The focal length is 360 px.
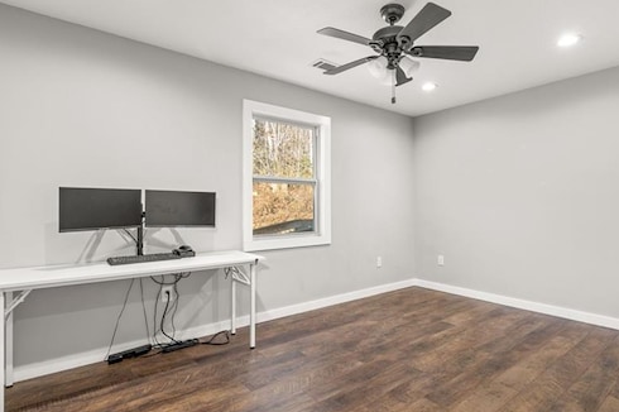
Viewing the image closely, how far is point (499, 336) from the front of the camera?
10.0 feet

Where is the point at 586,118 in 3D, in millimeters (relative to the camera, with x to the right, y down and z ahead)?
(2808, -888, 3391)

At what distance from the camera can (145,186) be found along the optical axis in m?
3.13

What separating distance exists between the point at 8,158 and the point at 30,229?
0.49 metres

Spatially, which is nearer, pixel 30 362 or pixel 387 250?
pixel 30 362

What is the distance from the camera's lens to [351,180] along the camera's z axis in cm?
453

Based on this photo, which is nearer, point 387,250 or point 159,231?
point 159,231

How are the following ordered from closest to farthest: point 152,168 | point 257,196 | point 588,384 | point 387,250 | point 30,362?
point 588,384, point 30,362, point 152,168, point 257,196, point 387,250

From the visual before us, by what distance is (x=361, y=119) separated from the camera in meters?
4.65

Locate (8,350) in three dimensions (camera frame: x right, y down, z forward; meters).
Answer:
(-1.93, 0.94, 2.50)

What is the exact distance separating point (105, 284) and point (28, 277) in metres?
0.68

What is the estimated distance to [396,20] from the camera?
2.50 meters

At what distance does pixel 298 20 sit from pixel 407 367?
8.73 feet

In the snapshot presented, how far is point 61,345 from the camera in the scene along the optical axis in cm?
274

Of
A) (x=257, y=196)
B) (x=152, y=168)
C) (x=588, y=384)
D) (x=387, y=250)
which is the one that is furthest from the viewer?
(x=387, y=250)

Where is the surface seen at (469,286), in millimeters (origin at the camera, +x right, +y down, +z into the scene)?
(2094, 1048, 4462)

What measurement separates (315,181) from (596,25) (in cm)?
293

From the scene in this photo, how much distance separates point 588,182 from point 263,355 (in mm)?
3516

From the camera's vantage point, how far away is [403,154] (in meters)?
5.12

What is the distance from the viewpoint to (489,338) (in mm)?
3034

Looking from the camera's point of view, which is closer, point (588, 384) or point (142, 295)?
point (588, 384)

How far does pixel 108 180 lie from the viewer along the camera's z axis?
297 cm

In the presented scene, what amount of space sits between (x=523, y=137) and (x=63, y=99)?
439cm
